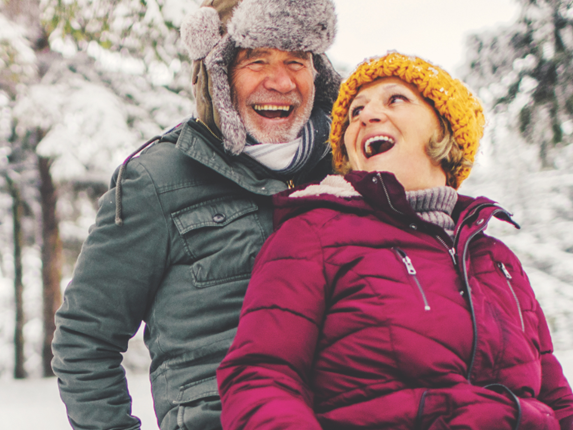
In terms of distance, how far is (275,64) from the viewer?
8.00 ft

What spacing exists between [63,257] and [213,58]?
9.17m

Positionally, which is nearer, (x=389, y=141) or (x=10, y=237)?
(x=389, y=141)

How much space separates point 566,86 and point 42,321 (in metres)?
10.4

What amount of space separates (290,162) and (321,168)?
0.31 metres

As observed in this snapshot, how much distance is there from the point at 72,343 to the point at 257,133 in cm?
120

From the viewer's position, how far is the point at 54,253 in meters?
9.28

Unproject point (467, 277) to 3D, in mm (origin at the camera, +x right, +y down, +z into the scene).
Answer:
(559, 193, 1575)

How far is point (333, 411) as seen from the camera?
142 cm

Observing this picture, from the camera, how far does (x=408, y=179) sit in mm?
1824

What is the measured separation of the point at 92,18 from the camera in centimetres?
474

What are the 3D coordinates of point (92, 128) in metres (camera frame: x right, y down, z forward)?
(-3.00, -1.33, 7.87)

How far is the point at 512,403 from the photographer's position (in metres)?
1.39

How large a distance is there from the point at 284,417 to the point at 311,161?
1.40 meters

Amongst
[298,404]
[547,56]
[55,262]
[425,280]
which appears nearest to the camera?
[298,404]

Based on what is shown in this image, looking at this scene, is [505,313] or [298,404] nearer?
[298,404]

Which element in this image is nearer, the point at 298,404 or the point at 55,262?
the point at 298,404

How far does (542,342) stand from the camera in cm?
184

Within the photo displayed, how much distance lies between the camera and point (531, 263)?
10022mm

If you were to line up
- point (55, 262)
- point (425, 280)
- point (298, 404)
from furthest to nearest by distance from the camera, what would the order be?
point (55, 262) → point (425, 280) → point (298, 404)

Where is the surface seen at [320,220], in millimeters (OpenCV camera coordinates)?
(106, 17, 1610)

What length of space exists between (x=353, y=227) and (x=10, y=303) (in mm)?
13458

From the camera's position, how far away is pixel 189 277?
1984 millimetres
